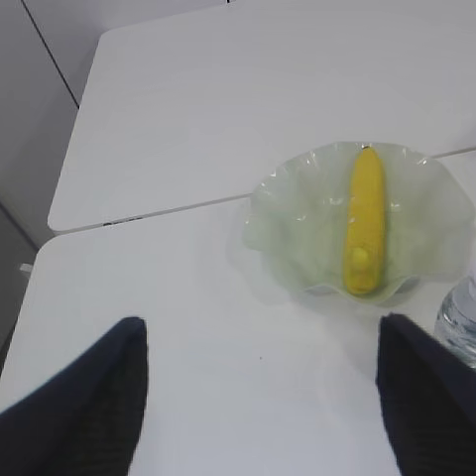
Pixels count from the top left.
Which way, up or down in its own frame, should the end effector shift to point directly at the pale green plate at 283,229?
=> down
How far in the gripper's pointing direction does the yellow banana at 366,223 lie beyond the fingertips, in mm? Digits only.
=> 346
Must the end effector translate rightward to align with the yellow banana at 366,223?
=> Yes
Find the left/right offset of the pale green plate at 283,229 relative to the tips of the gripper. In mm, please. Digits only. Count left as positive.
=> -28
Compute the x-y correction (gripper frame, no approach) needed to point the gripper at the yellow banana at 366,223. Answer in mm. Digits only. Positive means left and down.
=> [-107, 96]
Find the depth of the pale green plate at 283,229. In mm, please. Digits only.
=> 523
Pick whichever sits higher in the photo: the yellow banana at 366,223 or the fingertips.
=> The yellow banana at 366,223
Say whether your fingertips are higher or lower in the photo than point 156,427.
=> Higher
